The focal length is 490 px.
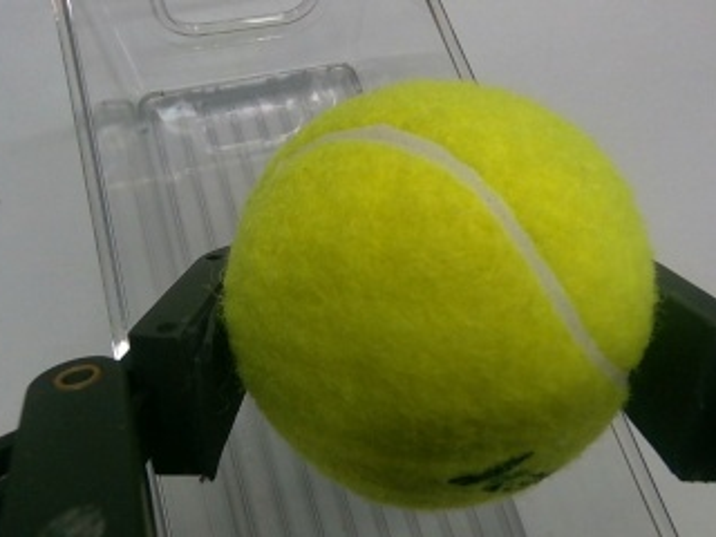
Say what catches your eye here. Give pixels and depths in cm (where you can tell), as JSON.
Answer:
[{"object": "yellow tennis ball", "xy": [432, 291], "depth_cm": 4.5}, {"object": "clear plastic tray", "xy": [173, 144]}]

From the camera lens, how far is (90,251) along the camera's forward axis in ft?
0.621

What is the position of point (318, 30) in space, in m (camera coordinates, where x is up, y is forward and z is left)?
(0.112, 0.229, 0.018)

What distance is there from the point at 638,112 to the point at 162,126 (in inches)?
8.81

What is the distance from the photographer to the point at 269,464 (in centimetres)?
17.2

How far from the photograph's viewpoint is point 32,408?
0.061 meters

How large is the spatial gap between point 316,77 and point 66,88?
107 millimetres

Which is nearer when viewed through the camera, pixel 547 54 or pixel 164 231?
pixel 164 231

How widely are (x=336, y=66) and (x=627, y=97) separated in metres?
0.145

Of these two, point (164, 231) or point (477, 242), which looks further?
point (164, 231)

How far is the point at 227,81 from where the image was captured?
8.39 inches

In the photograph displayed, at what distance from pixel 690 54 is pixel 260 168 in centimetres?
23.4

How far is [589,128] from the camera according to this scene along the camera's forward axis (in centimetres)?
22.9

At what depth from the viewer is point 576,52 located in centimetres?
24.2

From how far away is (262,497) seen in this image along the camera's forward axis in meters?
0.169

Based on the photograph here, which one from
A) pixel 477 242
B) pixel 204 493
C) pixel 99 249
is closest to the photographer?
pixel 477 242

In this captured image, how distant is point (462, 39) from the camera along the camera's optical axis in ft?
0.779

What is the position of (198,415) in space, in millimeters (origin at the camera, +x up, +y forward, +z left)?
(-22, 72, 23)
